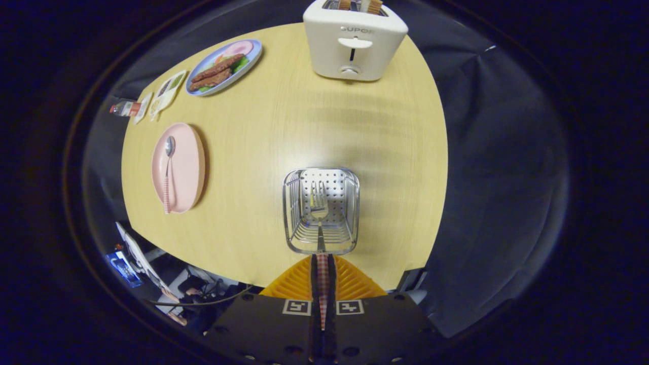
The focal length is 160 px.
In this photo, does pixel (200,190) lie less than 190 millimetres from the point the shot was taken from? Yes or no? no
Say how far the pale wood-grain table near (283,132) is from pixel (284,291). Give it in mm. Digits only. 259
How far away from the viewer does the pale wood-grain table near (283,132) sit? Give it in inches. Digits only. 10.1
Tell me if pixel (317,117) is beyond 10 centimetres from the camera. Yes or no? yes
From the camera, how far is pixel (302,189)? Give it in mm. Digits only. 255
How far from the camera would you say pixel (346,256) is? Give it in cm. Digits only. 28.5
